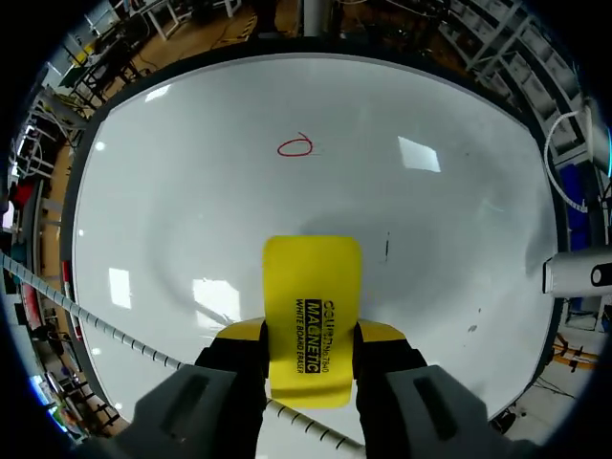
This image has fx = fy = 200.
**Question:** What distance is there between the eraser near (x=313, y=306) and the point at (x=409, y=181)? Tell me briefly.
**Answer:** The straight-line distance between the eraser near (x=313, y=306) and the point at (x=409, y=181) is 5.4 in.

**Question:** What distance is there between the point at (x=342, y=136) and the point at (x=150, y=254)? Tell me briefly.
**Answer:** The straight-line distance between the point at (x=342, y=136) and the point at (x=150, y=254) is 8.4 in.

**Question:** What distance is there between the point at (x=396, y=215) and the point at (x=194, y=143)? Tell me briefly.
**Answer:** The straight-line distance between the point at (x=396, y=215) and the point at (x=194, y=143) is 7.9 in.

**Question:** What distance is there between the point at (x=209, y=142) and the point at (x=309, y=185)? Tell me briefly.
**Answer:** The straight-line distance between the point at (x=209, y=142) and the point at (x=309, y=185) is 4.3 in.

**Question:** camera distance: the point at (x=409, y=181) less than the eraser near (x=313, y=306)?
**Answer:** no

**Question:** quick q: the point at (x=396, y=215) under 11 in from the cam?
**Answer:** yes

